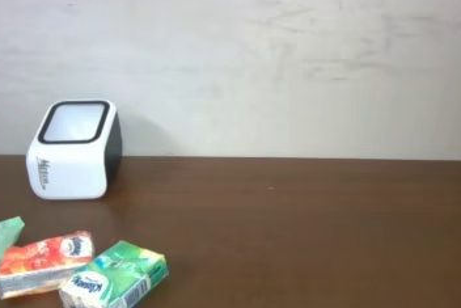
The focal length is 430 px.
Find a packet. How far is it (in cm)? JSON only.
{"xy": [102, 291], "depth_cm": 32.6}
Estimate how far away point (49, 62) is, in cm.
57.0
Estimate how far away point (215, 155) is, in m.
0.64
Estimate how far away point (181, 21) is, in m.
0.54
